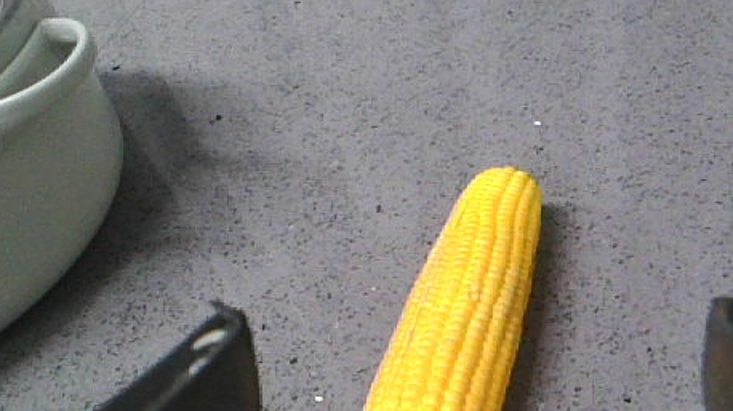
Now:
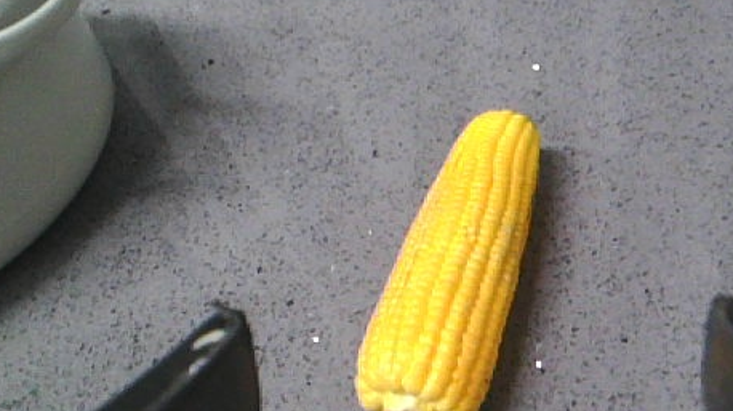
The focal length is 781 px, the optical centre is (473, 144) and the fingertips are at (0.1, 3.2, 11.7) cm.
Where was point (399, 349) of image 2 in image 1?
[402, 410]
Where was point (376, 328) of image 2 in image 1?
[380, 388]
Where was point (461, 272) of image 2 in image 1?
[464, 331]
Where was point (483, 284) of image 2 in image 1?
[486, 344]
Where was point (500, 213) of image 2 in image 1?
[502, 271]
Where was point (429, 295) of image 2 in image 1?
[432, 354]
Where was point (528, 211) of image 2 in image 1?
[531, 269]
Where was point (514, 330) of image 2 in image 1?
[517, 389]
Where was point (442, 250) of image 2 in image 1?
[445, 308]
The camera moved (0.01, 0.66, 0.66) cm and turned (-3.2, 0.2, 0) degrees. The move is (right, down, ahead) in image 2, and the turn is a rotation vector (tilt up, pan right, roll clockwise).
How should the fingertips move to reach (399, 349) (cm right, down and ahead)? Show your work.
In image 1: (402, 410)
Lens distortion: small
Corrected for the turn = (402, 410) rotated by (3.2, -0.2, 0) degrees = (400, 362)
Shift in y = 362 − 349 = 13 px
Pixels from centre = 362 − 144 = 218 px
Depth = (focal length × move down − pixels from centre × move ahead) / shift = (781 × 0.66 − 218 × 0.66) / 13 = (515.46 − 143.88) / 13 = 371.58 / 13 = 28.6 cm
Right of the camera = (x − centre x) × depth / focal length = (399 − 473) × 28.6 / 781 = -2.7 cm
Down from the camera = (y − centre y) × depth / focal length = (349 − 144) × 28.6 / 781 = 7.5 cm
Offset = (right, down, depth) − fingertips = (-2.7, 7.5, 28.6) − (0.1, 3.2, 11.7) = (-2.8, 4.3, 16.9) cm
Between the fingers? no
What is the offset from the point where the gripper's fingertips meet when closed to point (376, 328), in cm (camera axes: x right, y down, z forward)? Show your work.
In image 1: (380, 388)
Lens distortion: small
Corrected for the turn = (380, 388) rotated by (3.2, -0.2, 0) degrees = (379, 341)
Shift in y = 341 − 328 = 13 px
Pixels from centre = 341 − 144 = 197 px
Depth = (focal length × move down − pixels from centre × move ahead) / shift = (781 × 0.66 − 197 × 0.66) / 13 = (515.46 − 130.02) / 13 = 385.44 / 13 = 29.6 cm
Right of the camera = (x − centre x) × depth / focal length = (376 − 473) × 29.6 / 781 = -3.7 cm
Down from the camera = (y − centre y) × depth / focal length = (328 − 144) × 29.6 / 781 = 7.0 cm
Offset = (right, down, depth) − fingertips = (-3.7, 7.0, 29.6) − (0.1, 3.2, 11.7) = (-3.8, 3.8, 17.9) cm
Between the fingers? no
